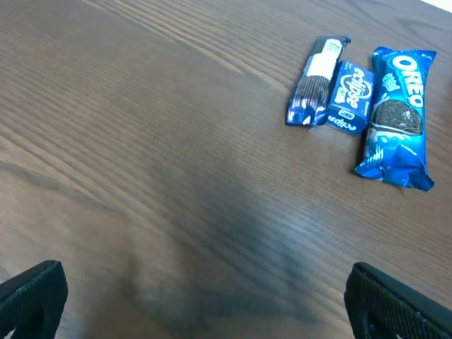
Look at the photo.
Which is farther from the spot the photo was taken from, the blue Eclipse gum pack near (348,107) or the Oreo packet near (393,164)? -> the blue Eclipse gum pack
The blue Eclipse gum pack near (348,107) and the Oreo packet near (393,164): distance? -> 6.3 centimetres
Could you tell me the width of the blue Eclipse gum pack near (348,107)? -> 3.6 centimetres
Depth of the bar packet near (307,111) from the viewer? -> 25.8 centimetres
